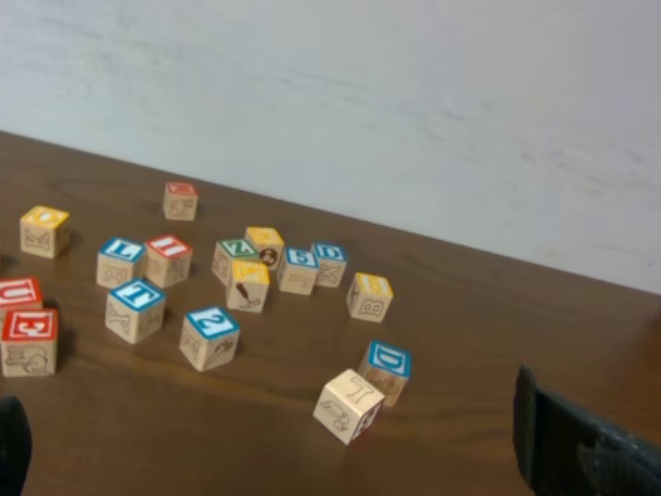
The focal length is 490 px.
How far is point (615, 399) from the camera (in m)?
0.43
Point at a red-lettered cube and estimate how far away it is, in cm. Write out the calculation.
Pixel: (29, 332)
Edges: (30, 310), (30, 376)
Apparent size = 376 - 310 = 66 px
Physical size ≈ 4.1 cm
Depth = focal length * physical size / apparent size = 490 * 4.1 / 66 = 30.4 cm
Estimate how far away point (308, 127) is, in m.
0.58
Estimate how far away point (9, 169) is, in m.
0.53
